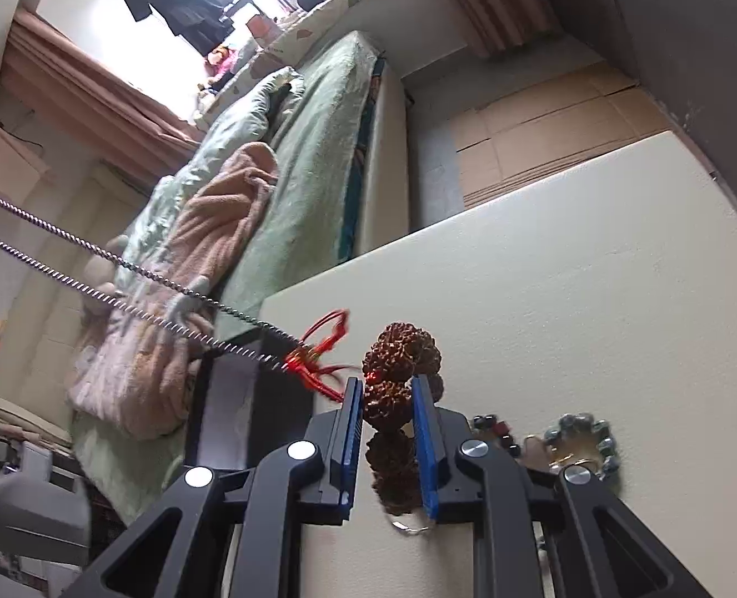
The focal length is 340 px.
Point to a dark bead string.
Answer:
[492,427]

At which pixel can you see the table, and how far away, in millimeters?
(607, 305), 158 millimeters

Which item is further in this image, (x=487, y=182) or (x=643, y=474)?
(x=487, y=182)

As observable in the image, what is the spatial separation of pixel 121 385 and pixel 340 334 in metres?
0.437

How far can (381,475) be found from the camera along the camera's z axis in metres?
0.117

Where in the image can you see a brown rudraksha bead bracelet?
[400,355]

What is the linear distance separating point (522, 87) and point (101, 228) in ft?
8.579

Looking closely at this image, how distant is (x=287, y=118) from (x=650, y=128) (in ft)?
3.262

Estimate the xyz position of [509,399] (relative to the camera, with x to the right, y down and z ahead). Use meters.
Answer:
(0.078, 0.057, 0.174)

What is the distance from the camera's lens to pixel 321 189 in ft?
1.915

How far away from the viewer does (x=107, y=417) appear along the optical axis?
523mm

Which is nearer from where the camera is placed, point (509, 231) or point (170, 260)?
point (509, 231)

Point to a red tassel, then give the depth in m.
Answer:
(324,347), 0.276 m

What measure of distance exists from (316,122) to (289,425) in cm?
66.5

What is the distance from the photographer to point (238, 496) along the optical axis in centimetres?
6.4

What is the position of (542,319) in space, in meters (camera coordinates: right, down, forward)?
(0.102, 0.012, 0.183)

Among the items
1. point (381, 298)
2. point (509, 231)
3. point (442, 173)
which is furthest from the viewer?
point (442, 173)

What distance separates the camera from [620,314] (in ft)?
0.492

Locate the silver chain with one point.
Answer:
[106, 256]

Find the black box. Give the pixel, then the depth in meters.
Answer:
(252, 406), 0.218 meters

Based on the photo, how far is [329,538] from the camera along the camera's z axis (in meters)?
0.197

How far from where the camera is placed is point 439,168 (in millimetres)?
1071

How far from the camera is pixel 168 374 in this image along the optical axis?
406 millimetres
